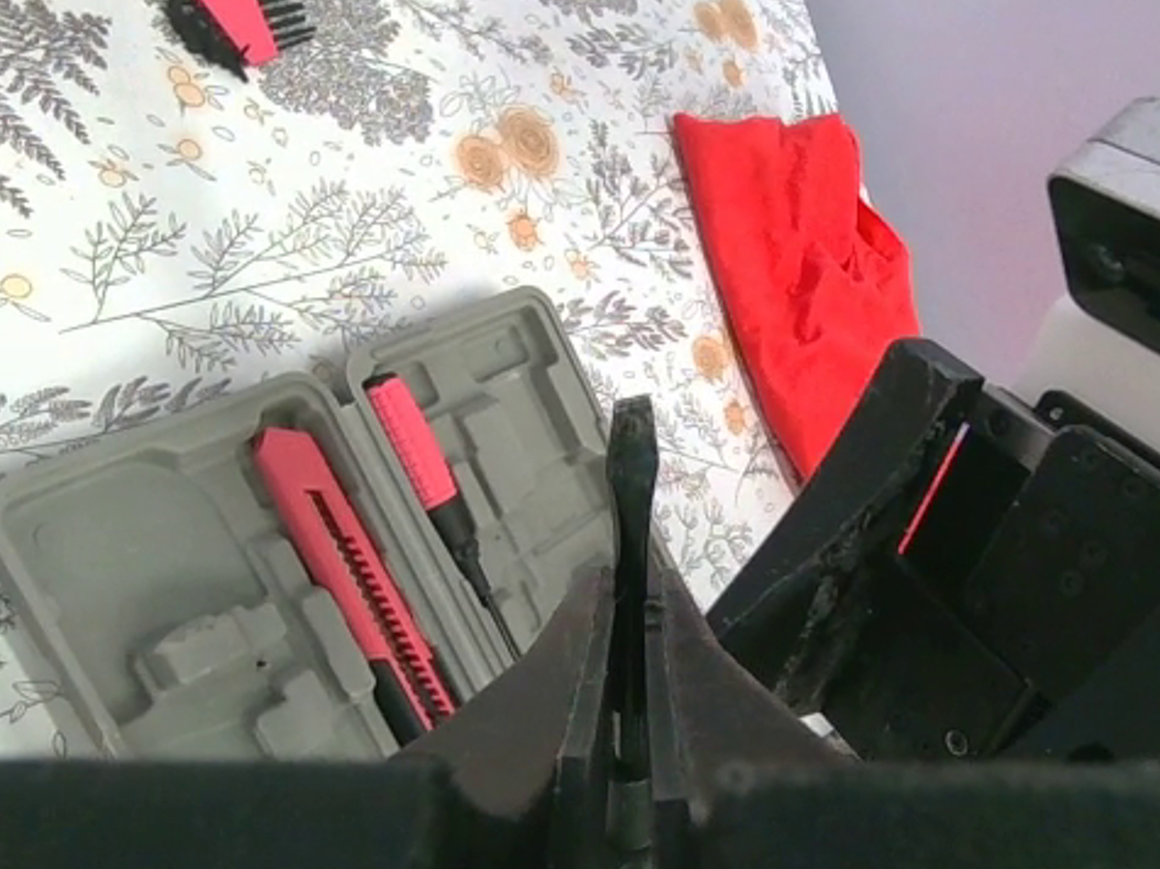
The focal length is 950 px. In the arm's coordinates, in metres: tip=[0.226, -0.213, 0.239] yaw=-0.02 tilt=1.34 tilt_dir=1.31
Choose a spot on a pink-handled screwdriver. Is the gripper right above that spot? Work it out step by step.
Pink-handled screwdriver: pixel (391, 401)
Spot straight below the gripper: (123, 705)
Error right in the picture ≈ 0.070 m
Error up in the picture ≈ 0.121 m
Picture right, in the arm's axes = (cos(yaw), sin(yaw)) = (cos(-0.02), sin(-0.02)) = (1.000, -0.020)
Picture up, in the arm's axes = (-sin(yaw), cos(yaw)) = (0.020, 1.000)
Move = error right × picture right + error up × picture up = 0.070 × (1.000, -0.020) + 0.121 × (0.020, 1.000) = (0.072, 0.120) m
Target = tip + move = (0.226, -0.213) + (0.072, 0.120) = (0.298, -0.093) m
Length of the move = √(0.072² + 0.120²) = 0.140 m
Lined up (within 0.02 m)? 0.140 ≥ 0.02, so no
